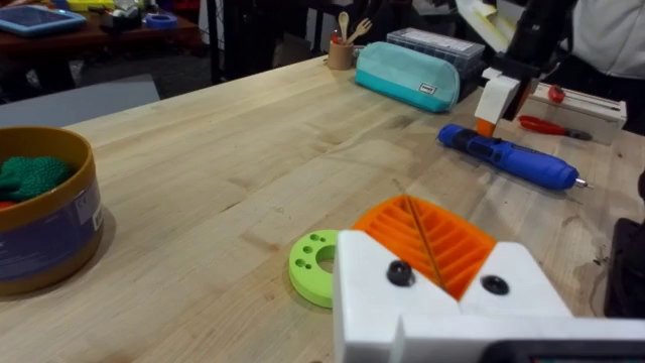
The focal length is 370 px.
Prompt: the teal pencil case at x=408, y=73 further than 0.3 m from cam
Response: yep

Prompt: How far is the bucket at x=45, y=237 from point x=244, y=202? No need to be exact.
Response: approx. 0.19 m

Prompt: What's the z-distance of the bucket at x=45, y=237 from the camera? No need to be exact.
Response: approx. 0.29 m

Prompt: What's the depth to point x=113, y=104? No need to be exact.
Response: approx. 1.12 m

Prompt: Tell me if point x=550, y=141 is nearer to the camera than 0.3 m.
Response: nope

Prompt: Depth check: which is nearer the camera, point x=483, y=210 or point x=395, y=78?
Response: point x=483, y=210

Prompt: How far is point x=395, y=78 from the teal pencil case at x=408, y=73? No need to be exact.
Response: approx. 0.03 m

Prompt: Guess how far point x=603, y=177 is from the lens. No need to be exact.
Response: approx. 0.56 m

